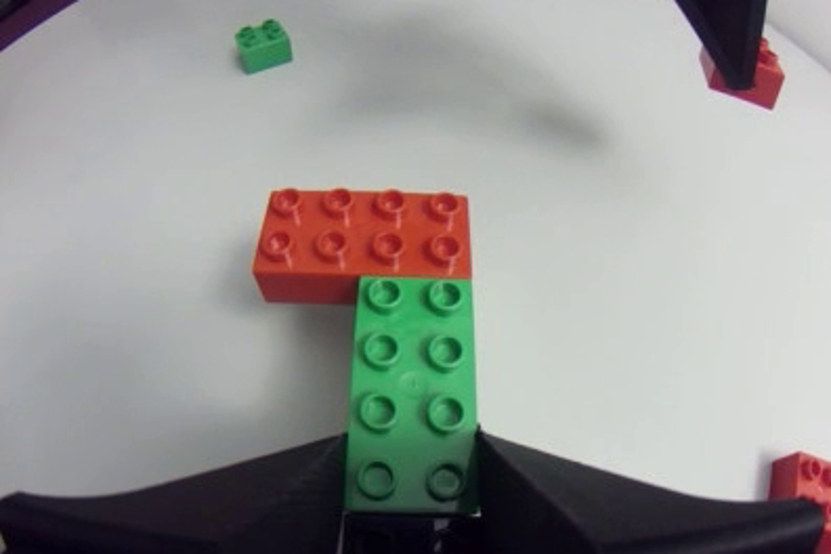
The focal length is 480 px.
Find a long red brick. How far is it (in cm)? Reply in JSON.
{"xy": [364, 233], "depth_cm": 14.2}
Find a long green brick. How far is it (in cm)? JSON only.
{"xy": [410, 378], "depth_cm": 12.3}
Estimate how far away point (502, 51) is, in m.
0.287
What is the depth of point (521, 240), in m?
0.211
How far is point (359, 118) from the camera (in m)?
0.245
